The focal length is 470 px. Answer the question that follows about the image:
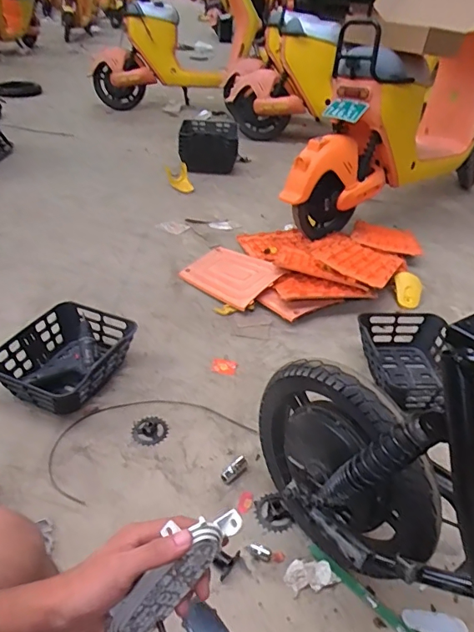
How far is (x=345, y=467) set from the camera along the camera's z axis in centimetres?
66.1

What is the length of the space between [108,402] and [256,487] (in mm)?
439

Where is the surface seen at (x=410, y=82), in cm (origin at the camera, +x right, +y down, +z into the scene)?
(63.5, -85.2, 170.5)

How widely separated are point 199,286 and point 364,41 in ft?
3.858

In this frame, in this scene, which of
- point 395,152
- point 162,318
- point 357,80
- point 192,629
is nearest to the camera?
point 192,629

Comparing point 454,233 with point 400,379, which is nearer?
point 400,379

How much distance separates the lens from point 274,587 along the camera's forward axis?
85.5 cm

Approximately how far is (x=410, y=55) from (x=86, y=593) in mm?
1894

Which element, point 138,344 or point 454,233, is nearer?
point 138,344

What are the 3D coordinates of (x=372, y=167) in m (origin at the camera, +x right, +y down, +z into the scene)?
(0.534, -0.586, 1.837)

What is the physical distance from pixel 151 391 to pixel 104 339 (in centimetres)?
23.1

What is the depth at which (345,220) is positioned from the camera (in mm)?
2006

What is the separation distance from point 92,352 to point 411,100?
4.835 ft

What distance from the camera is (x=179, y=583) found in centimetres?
40.1

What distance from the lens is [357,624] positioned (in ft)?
2.666

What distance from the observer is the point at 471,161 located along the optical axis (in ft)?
7.611

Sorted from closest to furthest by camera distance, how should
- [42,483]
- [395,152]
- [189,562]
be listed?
[189,562] → [42,483] → [395,152]

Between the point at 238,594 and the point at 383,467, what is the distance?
442mm

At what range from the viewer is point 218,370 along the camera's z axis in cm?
128.8

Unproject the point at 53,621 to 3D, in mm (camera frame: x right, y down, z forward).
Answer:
(-141, 236, 360)

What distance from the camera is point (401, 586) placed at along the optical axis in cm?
86.4

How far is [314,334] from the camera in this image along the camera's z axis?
57.83 inches

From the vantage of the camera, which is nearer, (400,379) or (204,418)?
(204,418)
